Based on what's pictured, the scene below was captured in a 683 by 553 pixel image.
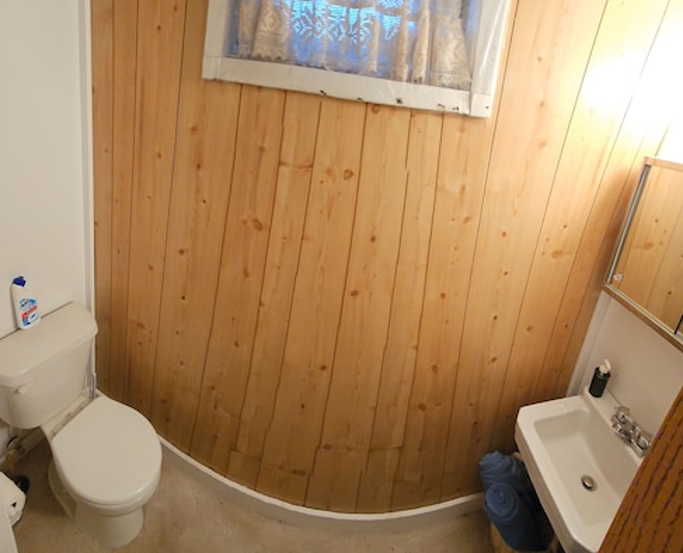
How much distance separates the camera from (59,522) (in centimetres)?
156

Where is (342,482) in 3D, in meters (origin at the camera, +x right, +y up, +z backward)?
(0.00, -0.90, -1.72)

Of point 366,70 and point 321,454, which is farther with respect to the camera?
point 321,454

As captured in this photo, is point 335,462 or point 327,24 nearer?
point 327,24

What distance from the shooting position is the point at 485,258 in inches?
57.5

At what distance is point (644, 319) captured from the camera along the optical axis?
1.43 meters

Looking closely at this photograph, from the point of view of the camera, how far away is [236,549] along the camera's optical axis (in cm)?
162

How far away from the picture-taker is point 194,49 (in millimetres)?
1280

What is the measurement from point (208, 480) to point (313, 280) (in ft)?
3.73

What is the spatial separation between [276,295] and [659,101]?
1.41 metres

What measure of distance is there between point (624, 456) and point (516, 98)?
1.29m

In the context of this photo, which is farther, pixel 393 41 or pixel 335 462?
pixel 335 462

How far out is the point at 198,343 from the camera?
63.6 inches

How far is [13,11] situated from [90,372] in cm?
139

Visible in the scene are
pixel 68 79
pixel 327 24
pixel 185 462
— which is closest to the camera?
pixel 327 24

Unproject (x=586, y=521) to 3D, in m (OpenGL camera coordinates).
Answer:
(0.81, -0.82, -1.36)

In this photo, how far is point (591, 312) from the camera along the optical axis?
1.69m

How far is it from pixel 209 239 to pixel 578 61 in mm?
1307

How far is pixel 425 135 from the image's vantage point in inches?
50.6

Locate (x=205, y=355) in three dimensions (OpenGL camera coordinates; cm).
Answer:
(-57, -33, -162)

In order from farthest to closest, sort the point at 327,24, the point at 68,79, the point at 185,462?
the point at 185,462 > the point at 68,79 > the point at 327,24

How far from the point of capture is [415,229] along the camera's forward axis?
1386 millimetres

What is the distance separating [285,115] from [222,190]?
336mm
